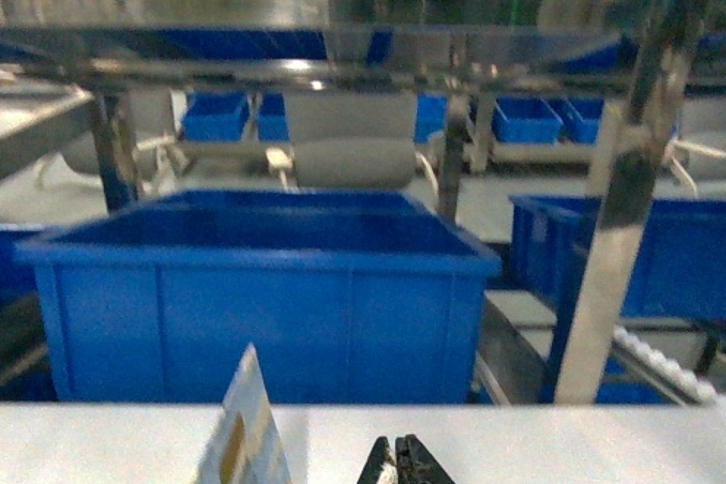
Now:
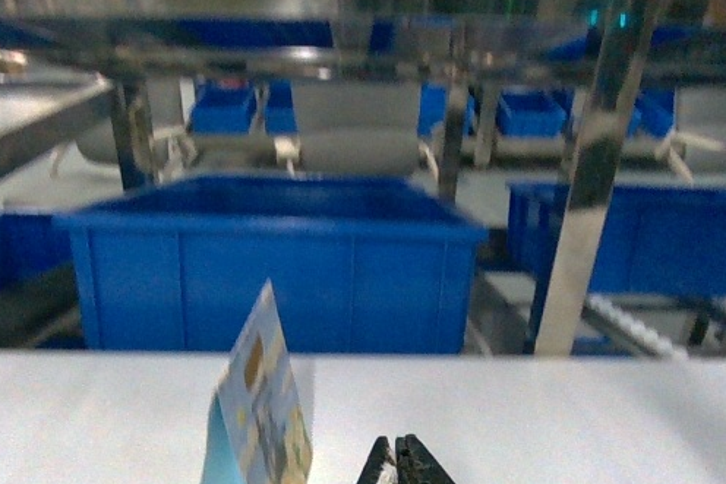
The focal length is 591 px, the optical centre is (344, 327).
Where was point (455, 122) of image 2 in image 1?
[457, 132]
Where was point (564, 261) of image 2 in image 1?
[589, 300]
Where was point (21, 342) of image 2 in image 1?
out of view
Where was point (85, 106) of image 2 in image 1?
[63, 118]
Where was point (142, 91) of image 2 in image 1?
[123, 102]
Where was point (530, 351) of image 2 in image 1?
[551, 399]
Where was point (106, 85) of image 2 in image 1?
[85, 97]
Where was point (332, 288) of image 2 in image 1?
[328, 326]
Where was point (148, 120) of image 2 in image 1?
[131, 132]
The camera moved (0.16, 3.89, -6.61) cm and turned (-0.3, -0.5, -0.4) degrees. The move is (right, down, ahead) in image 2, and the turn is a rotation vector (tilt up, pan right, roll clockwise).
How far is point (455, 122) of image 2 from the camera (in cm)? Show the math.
Same point in image 1: (457, 132)
Lens distortion: small
With the camera's turn undone = (457, 132) rotated by (0.3, 0.5, 0.4) degrees = (464, 129)
Shift in x = 464 - 455 = 9 px, too small to triangulate
Depth by eye ≈ 115.5 cm
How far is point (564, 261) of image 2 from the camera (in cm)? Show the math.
Same point in image 1: (589, 300)
Lens distortion: small
With the camera's turn undone = (589, 300) rotated by (0.3, 0.5, 0.4) degrees = (595, 299)
Shift in y = 299 - 261 = 38 px
Pixels from centre = 299 - 327 = -28 px
Depth = (focal length · move down - pixels from centre · move ahead) / shift = (591 · 3.89 - (-28) · (-6.61)) / 38 = (2298.99 - 185.08) / 38 = 2113.91 / 38 = 55.6 cm
